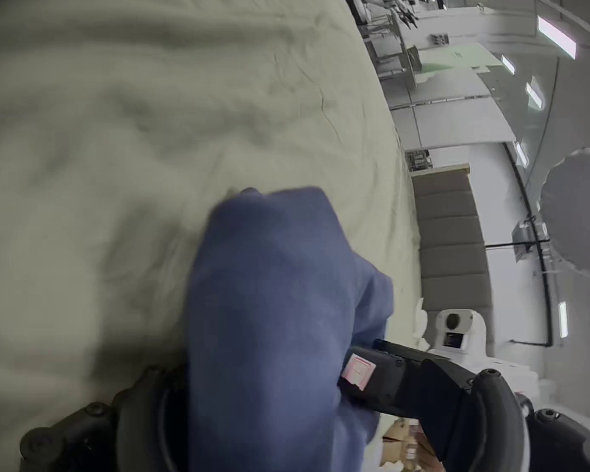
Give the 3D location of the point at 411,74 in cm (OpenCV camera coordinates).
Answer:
(162.0, -244.7, 277.8)

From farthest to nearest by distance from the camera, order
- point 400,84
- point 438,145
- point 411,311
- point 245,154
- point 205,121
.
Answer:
point 400,84, point 438,145, point 411,311, point 245,154, point 205,121

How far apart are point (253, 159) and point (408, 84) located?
14.356ft

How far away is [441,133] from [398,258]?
9.281ft

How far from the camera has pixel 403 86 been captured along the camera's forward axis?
3.226 metres

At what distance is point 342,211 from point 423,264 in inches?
39.98

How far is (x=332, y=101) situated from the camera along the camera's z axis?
0.815 feet

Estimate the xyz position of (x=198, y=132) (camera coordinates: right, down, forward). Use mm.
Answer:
(-43, -46, 96)

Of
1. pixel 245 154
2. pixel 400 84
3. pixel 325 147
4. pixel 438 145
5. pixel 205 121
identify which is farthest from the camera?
pixel 400 84

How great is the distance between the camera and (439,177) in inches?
47.14

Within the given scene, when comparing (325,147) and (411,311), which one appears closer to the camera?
(325,147)

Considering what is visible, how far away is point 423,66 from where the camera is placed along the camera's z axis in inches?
106.44

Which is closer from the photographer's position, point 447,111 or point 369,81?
point 369,81

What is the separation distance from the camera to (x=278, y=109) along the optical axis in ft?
0.496

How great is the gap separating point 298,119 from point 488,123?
11.013 ft

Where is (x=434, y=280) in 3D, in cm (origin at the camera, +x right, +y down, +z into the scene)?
(65.1, 20.4, 98.1)

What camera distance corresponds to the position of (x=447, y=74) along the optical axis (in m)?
2.854

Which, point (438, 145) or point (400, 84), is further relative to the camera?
point (400, 84)

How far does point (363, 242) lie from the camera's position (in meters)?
0.273

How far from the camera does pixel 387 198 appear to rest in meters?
0.464

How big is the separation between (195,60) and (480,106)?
376.3 cm

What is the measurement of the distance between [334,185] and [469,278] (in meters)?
1.037

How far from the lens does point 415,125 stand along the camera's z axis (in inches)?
107.86
